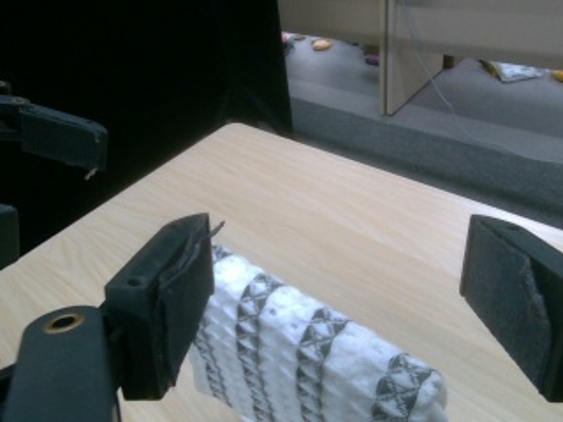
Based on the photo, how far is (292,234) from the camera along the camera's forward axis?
46.5 centimetres

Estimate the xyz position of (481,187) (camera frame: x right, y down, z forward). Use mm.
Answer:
(715, -85, 1328)

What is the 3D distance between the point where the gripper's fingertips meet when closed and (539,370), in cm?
5.9

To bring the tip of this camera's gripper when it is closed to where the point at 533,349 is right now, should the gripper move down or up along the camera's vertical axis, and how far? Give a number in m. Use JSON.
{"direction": "down", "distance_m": 0.021}

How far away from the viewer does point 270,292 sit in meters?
0.17

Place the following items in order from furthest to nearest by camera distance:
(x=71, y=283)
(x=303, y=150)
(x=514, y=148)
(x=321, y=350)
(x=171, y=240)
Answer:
(x=514, y=148)
(x=303, y=150)
(x=71, y=283)
(x=321, y=350)
(x=171, y=240)

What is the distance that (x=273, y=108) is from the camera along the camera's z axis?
4.978 feet

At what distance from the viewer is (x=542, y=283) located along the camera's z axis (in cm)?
7.0

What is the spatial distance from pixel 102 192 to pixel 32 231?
0.22 meters

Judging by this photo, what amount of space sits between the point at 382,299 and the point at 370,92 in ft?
5.68

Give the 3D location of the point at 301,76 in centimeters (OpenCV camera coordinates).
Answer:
(11.9, -77.3, 219.2)

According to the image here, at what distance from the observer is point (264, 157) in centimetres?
59.4

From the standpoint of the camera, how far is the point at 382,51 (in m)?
1.56

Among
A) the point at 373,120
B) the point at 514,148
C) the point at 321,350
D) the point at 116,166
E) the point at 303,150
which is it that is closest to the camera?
the point at 321,350

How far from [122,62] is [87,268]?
908 mm

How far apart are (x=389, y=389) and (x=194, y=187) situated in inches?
18.80

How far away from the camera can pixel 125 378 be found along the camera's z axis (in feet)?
0.23

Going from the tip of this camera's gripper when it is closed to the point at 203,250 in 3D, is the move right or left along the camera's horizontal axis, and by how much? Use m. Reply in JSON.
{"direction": "left", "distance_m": 0.033}

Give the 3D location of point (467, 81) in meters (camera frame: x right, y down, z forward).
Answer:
(0.932, -0.649, 1.862)

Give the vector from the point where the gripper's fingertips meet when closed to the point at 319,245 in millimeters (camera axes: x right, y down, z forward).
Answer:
(30, 34, 334)

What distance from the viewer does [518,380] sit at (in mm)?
299

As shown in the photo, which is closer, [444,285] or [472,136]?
[444,285]

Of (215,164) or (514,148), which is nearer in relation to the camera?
(215,164)

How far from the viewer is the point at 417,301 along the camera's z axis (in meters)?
0.37

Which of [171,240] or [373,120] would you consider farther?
[373,120]

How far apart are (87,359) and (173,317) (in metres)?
0.02

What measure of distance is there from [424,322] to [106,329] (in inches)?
13.41
